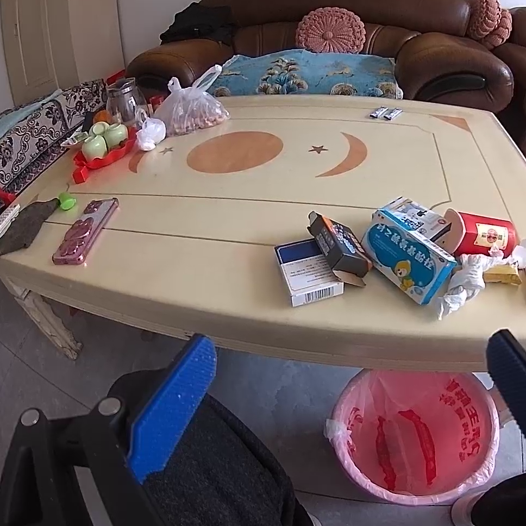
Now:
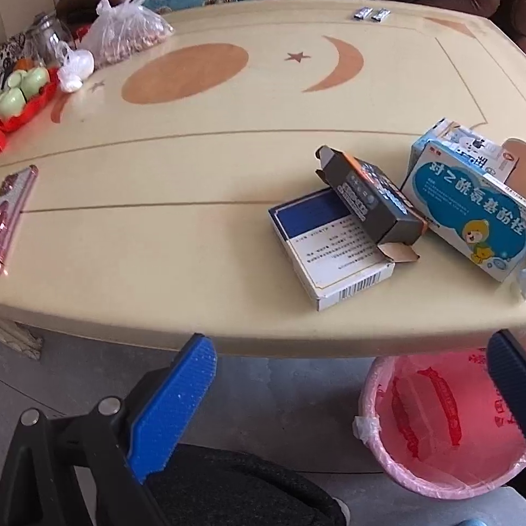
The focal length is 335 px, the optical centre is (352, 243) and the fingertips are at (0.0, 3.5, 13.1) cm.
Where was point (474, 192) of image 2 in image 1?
[401, 242]
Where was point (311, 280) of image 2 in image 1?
[289, 286]
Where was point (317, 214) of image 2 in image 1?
[303, 252]
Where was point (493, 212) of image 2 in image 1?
[413, 254]
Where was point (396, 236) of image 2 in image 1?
[345, 266]
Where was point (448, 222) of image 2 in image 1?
[386, 263]
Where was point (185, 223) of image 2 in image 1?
[220, 251]
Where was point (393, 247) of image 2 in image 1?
[344, 274]
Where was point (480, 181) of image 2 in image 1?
[406, 235]
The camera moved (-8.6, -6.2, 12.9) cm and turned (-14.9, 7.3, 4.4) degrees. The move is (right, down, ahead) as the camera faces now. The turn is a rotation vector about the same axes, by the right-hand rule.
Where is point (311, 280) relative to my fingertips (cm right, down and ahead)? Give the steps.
Match in image 1: (289, 286)
Lens distortion: small
With the camera's turn undone = (289, 286) rotated by (14.9, -7.3, -4.4) degrees = (244, 205)
Parallax in y = 205 - 280 = -75 px
Pixels from centre = 205 - 243 = -38 px
Depth = (focal length * move down - pixels from centre * move ahead) / parallax = (335 * (-6.2) - (-38) * 12.9) / (-75) = (-2077 - (-490.2)) / (-75) = -1586.8 / (-75) = 21.2 cm
Right of the camera = (x - centre x) * depth / focal length = (311 - 352) * 21.2 / 335 = -2.6 cm
Down from the camera = (y - centre y) * depth / focal length = (280 - 243) * 21.2 / 335 = 2.3 cm
Offset = (right, down, depth) - fingertips = (-2.6, 2.3, 21.2) - (0.0, 3.5, 13.1) = (-2.6, -1.2, 8.1) cm
Between the fingers? no
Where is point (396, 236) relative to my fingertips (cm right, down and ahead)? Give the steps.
Match in image 1: (345, 266)
Lens distortion: small
With the camera's turn undone = (345, 266) rotated by (14.9, -7.3, -4.4) degrees = (300, 180)
Parallax in x = 300 - 396 = -96 px
Pixels from centre = 300 - 352 = -52 px
Depth = (focal length * move right - pixels from centre * move ahead) / parallax = (335 * (-8.6) - (-52) * 12.9) / (-96) = (-2881 - (-670.8)) / (-96) = -2210.2 / (-96) = 23.0 cm
Right of the camera = (x - centre x) * depth / focal length = (396 - 352) * 23.0 / 335 = 3.0 cm
Down from the camera = (y - centre y) * depth / focal length = (236 - 243) * 23.0 / 335 = -0.5 cm
Offset = (right, down, depth) - fingertips = (3.0, -0.5, 23.0) - (0.0, 3.5, 13.1) = (3.0, -4.0, 9.9) cm
Between the fingers? no
